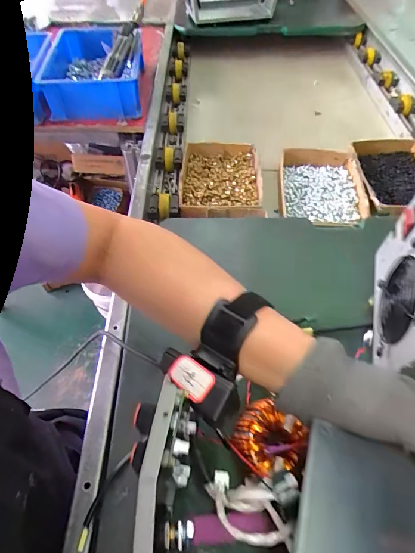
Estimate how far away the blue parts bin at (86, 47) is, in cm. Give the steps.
Edges: (38, 73), (141, 73)
Physical span: about 23.8 cm
Span in pixels = 141 - 38 = 103 px
Focal length: about 350 px
Depth = focal length * physical span / span in pixels = 350 * 23.8 / 103 = 80.9 cm
